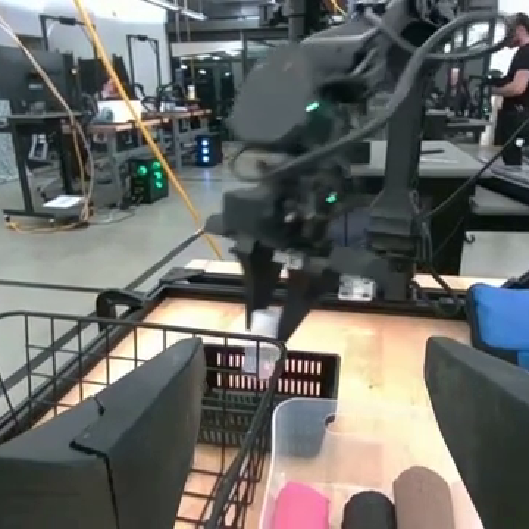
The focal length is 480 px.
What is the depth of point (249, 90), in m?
0.35
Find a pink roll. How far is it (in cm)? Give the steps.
Position in the image: (303, 497)
Edges: (275, 505), (328, 505)
Apparent size = 328 - 275 = 53 px
True size ~ 3.8 cm
Distance from the camera = focal length * true size / apparent size = 480 * 3.8 / 53 = 34.4 cm
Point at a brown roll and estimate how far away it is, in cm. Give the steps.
Position in the image: (420, 487)
Edges: (394, 498), (450, 498)
Apparent size = 450 - 394 = 56 px
True size ~ 3.7 cm
Distance from the camera = focal length * true size / apparent size = 480 * 3.7 / 56 = 31.7 cm
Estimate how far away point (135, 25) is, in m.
5.13
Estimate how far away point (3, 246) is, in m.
3.59
